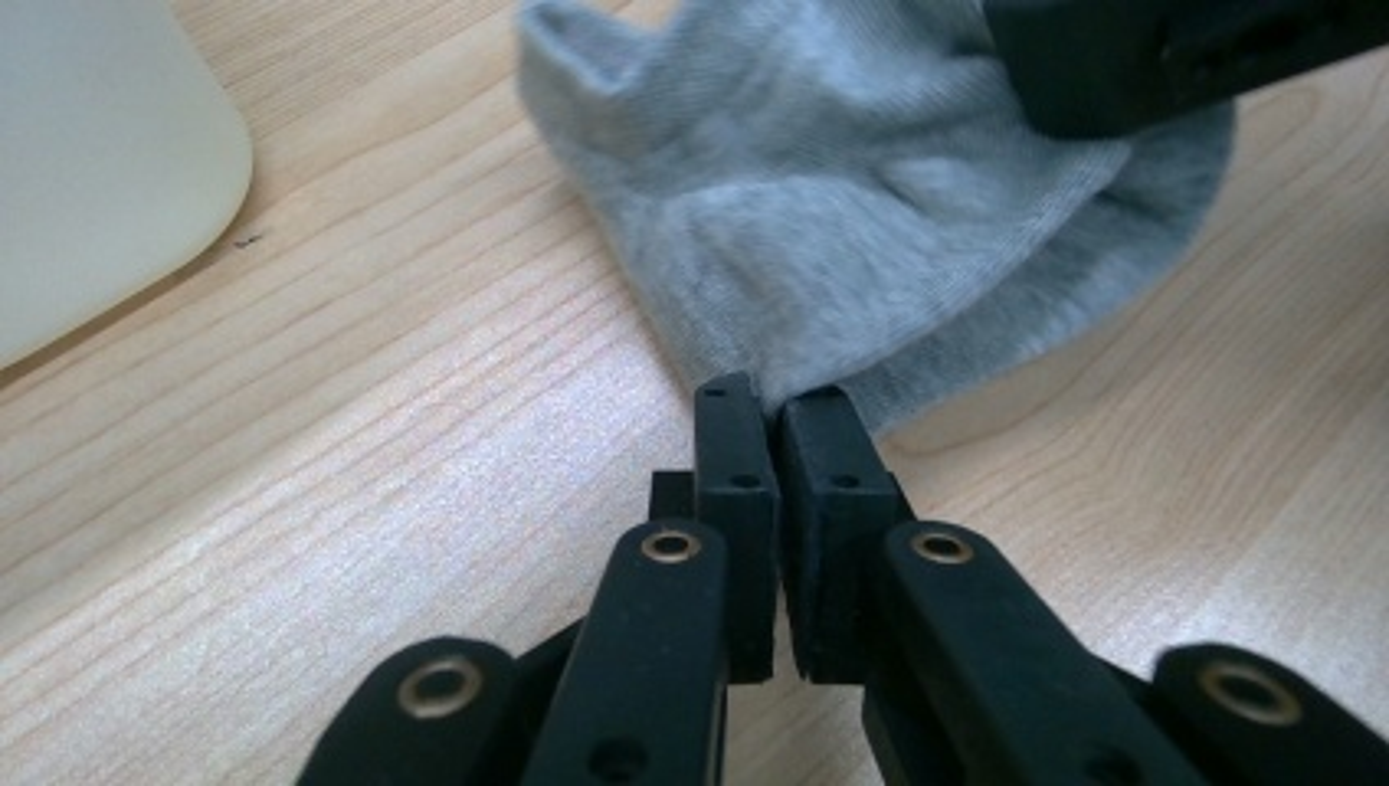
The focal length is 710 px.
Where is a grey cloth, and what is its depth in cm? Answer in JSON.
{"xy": [869, 240], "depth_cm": 9.7}
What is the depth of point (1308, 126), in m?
0.14
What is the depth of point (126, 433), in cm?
11.6
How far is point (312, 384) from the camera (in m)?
0.12
